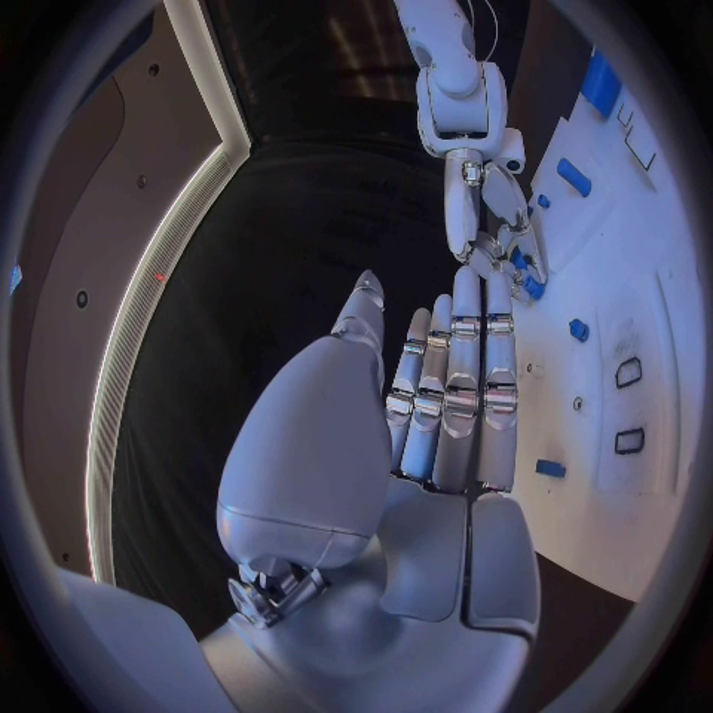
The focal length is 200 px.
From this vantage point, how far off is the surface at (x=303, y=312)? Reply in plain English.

From the lens, the surface at (x=303, y=312) is about 67.2 cm away.

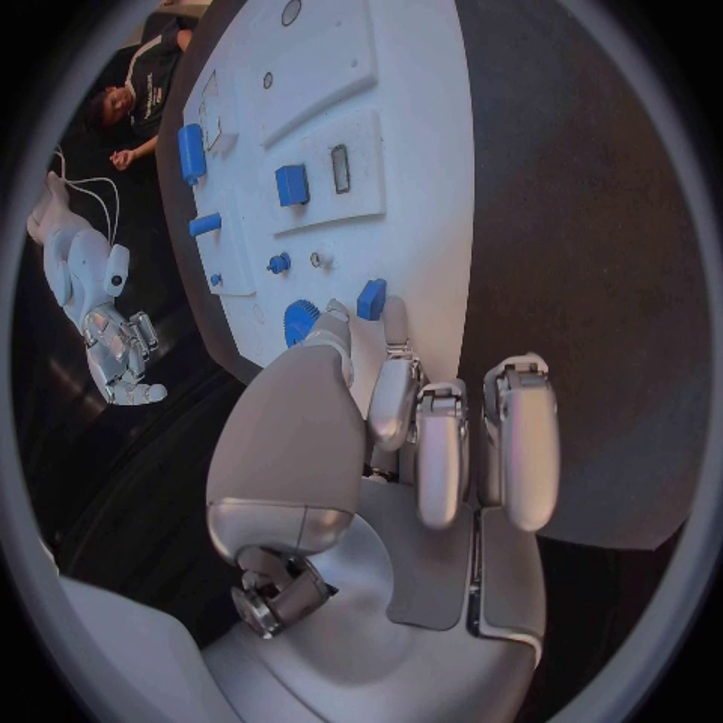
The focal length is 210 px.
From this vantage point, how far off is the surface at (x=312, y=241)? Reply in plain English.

From the lens, the surface at (x=312, y=241) is about 15.7 cm away.

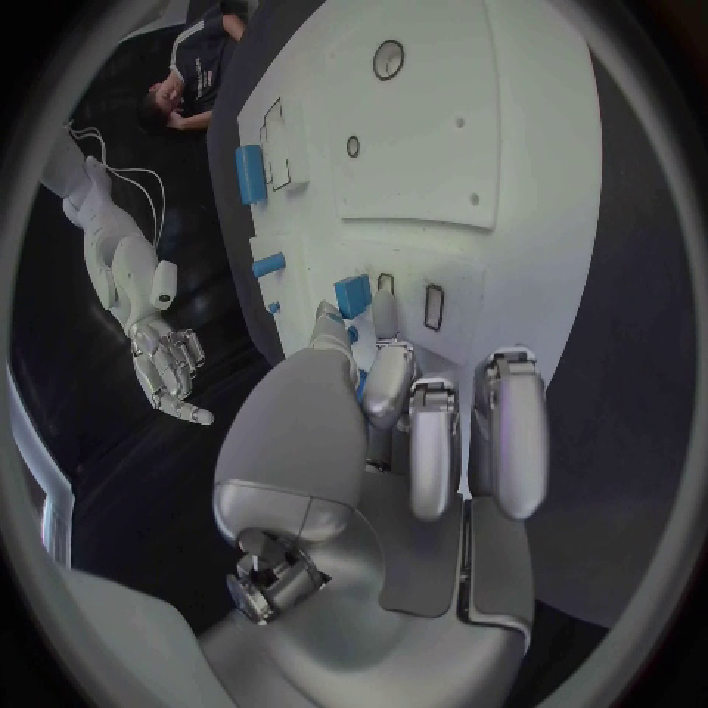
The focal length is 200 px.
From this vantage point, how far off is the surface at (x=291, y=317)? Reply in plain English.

From the lens, the surface at (x=291, y=317) is about 26.1 cm away.

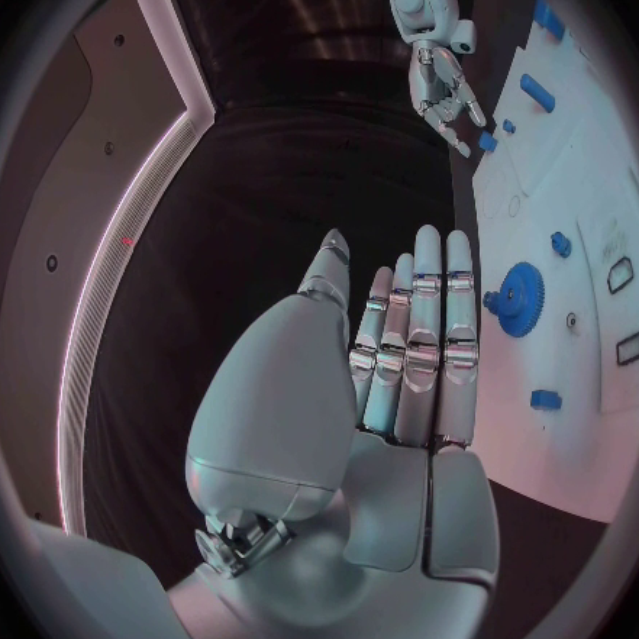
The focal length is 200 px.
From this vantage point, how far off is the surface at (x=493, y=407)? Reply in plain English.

From the lens, the surface at (x=493, y=407) is about 15.6 cm away.

